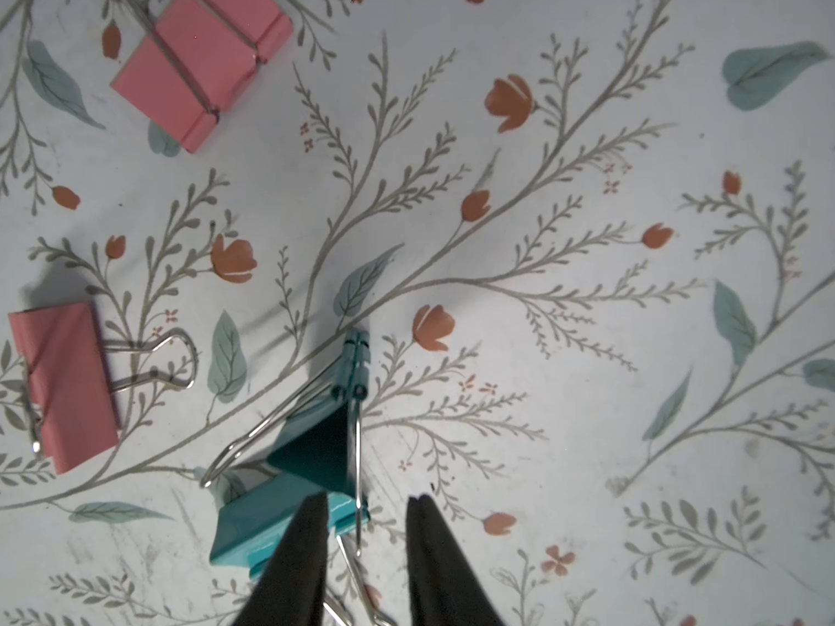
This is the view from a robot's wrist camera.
- How far does the TCP still need to travel forward to reach the level of the pink binder clip near (x=223, y=27)? Reply in plain English.
- 6.9 cm in the pointing direction.
- you're the gripper. is the teal binder clip near (x=322, y=450) less than 0.95 cm from your fingertips?
- No
- Operator question: how far should I jog the arm left/right and up/down to center on the pink binder clip near (x=223, y=27)? Reply in plain English.
- Shift 4.5 cm left and 10.6 cm up.
